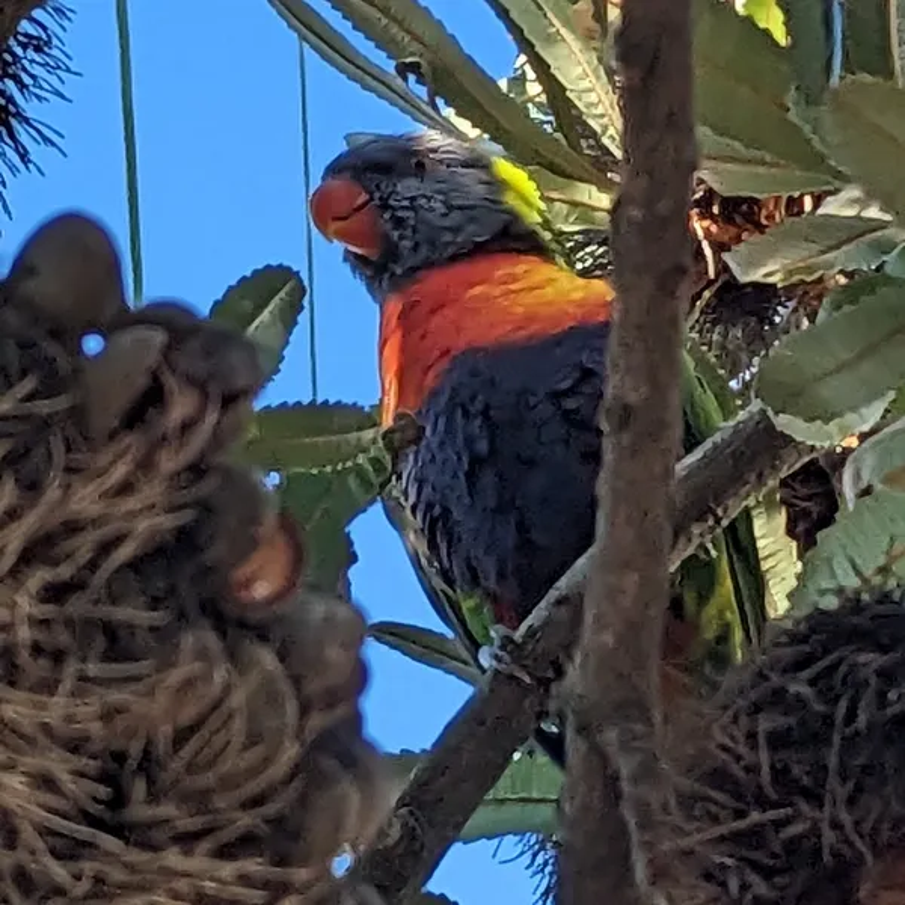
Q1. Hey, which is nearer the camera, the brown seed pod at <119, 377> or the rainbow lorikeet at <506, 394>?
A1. the brown seed pod

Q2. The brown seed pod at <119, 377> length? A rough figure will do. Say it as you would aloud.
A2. twenty-three millimetres

